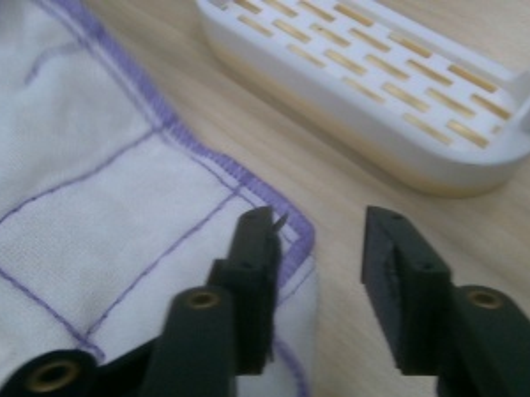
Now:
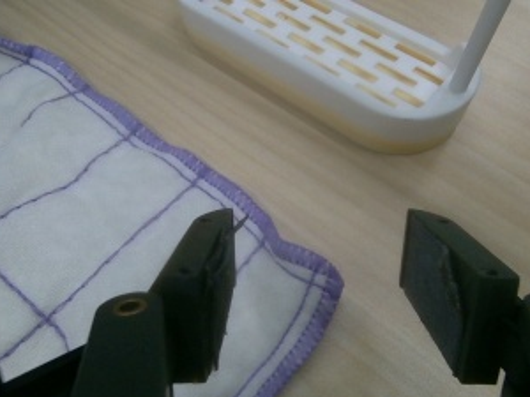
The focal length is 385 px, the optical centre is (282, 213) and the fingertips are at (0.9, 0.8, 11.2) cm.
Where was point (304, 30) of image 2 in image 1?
[343, 46]
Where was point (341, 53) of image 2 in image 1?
[386, 75]
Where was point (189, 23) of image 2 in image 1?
[211, 35]
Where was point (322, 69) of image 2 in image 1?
[364, 95]
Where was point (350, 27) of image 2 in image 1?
[396, 43]
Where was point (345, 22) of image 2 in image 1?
[389, 37]
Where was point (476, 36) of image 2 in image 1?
out of view
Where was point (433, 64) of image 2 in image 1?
[494, 91]
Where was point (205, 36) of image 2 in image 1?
[229, 50]
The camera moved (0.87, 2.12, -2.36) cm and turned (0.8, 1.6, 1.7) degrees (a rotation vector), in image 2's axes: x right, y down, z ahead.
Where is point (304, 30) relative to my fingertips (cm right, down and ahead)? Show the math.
In image 1: (343, 46)
Lens distortion: small
Without the rotation = (343, 46) rotated by (-0.8, -1.6, -1.7) degrees = (327, 51)
Parallax in x = 327 − 304 = 23 px
Pixels from centre = 327 − 282 = 45 px
Depth = (focal length × move right − pixels from centre × move ahead) ÷ parallax = (385 × 0.87 − 45 × (-2.36)) ÷ 23 = (334.95 − (-106.2)) ÷ 23 = 441.15 ÷ 23 = 19.2 cm
Right of the camera = (x − centre x) × depth ÷ focal length = (304 − 282) × 19.2 ÷ 385 = 1.1 cm
Down from the camera = (y − centre y) × depth ÷ focal length = (30 − 213) × 19.2 ÷ 385 = -9.1 cm
From the fingertips = (right, down, depth) − fingertips = (1.1, -9.1, 19.2) − (0.9, 0.8, 11.2) = (0.2, -9.9, 8.0) cm
Would the fingertips close on that exact spot? no
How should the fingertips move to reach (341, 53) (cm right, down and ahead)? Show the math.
In image 1: (386, 75)
Lens distortion: small
Without the rotation = (386, 75) rotated by (-0.8, -1.6, -1.7) degrees = (370, 79)
Parallax in x = 370 − 341 = 29 px
Pixels from centre = 370 − 282 = 88 px
Depth = (focal length × move right − pixels from centre × move ahead) ÷ parallax = (385 × 0.87 − 88 × (-2.36)) ÷ 29 = (334.95 − (-207.68)) ÷ 29 = 542.63 ÷ 29 = 18.7 cm
Right of the camera = (x − centre x) × depth ÷ focal length = (341 − 282) × 18.7 ÷ 385 = 2.9 cm
Down from the camera = (y − centre y) × depth ÷ focal length = (53 − 213) × 18.7 ÷ 385 = -7.8 cm
From the fingertips = (right, down, depth) − fingertips = (2.9, -7.8, 18.7) − (0.9, 0.8, 11.2) = (2.0, -8.6, 7.5) cm
Would the fingertips close on that exact spot? no
